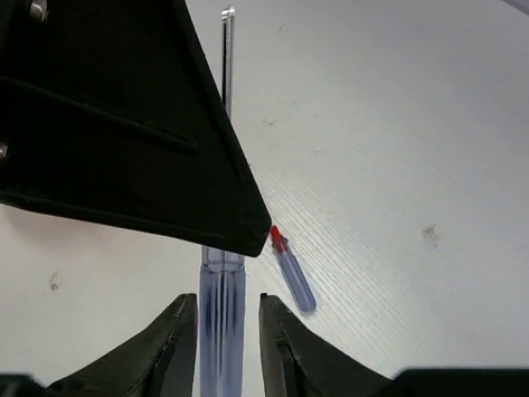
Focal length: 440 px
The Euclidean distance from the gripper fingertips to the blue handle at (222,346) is 1.5 centimetres.
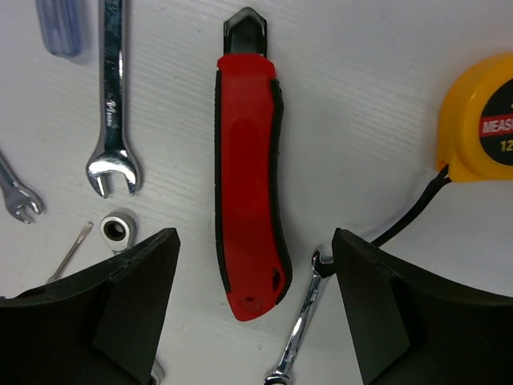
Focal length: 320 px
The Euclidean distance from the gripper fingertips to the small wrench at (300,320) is 8.6 centimetres.
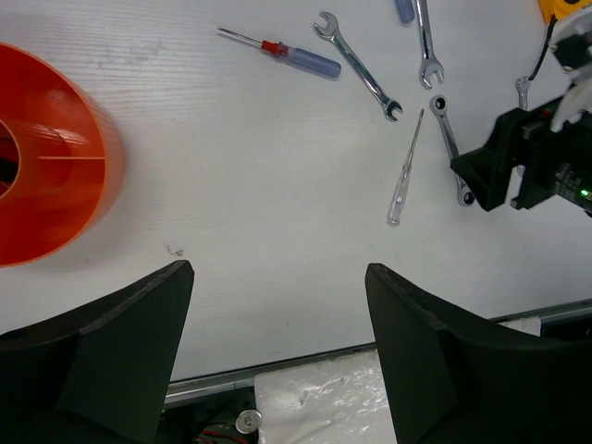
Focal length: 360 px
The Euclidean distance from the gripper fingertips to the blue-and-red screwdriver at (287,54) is 27.6 centimetres.
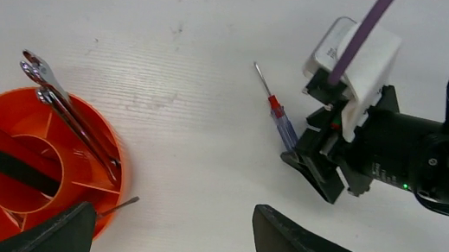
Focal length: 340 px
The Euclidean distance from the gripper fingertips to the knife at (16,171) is 15.2 centimetres.
